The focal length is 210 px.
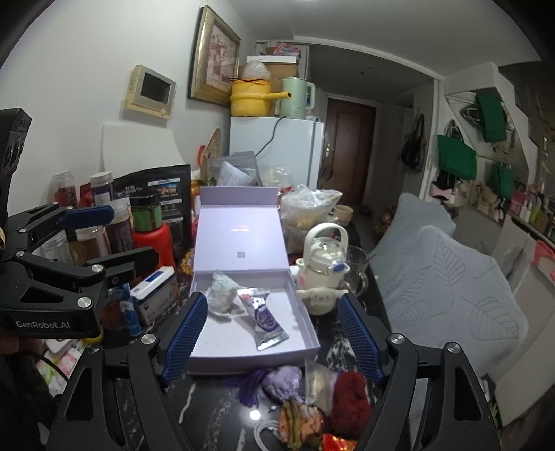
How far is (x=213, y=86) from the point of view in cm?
80.1

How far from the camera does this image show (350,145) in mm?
3487

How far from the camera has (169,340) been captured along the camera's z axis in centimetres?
7.4

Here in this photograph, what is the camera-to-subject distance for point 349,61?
1.534m

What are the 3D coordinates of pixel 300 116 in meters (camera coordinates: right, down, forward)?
(0.148, -0.650, 1.015)

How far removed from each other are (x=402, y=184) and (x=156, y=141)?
2.723 metres

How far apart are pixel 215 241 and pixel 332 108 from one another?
150.32 inches

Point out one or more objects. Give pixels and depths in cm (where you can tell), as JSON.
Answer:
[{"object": "crumpled patterned pouch", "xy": [222, 295], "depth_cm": 40.9}, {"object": "white cable", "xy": [267, 430]}, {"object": "purple tasselled sachet", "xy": [283, 382], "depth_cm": 26.7}, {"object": "clear bag", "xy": [319, 378]}, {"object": "open lilac box", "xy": [243, 340], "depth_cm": 36.8}, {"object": "floral sachet", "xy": [302, 420]}]

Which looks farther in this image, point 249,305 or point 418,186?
point 418,186

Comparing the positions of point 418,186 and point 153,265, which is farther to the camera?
point 418,186

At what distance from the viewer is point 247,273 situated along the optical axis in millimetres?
479

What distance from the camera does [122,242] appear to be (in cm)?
33.6

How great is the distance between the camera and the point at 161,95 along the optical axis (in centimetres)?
53.9

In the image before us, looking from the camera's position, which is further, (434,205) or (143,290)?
(434,205)

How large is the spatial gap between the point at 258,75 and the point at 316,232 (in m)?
0.952

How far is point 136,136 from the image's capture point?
0.514 metres

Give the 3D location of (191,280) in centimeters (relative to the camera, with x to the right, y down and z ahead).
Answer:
(-20.9, 11.1, 51.1)

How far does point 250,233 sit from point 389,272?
0.630m
